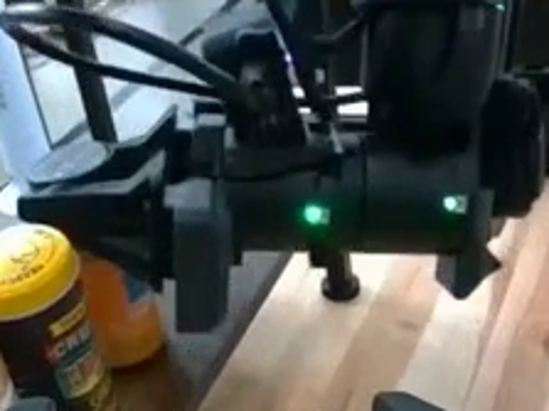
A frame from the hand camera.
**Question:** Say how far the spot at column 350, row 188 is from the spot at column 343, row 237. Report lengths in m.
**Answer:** roughly 0.023 m

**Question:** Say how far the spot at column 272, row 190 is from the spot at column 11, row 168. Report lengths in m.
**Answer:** roughly 2.327 m

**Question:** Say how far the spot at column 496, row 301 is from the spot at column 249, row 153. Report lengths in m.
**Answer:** roughly 0.320 m

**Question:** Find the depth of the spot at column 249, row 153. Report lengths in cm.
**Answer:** roughly 35.6 cm

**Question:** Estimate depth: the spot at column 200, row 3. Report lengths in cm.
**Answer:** roughly 393.3 cm

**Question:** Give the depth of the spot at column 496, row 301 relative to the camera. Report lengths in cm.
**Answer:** roughly 61.1 cm

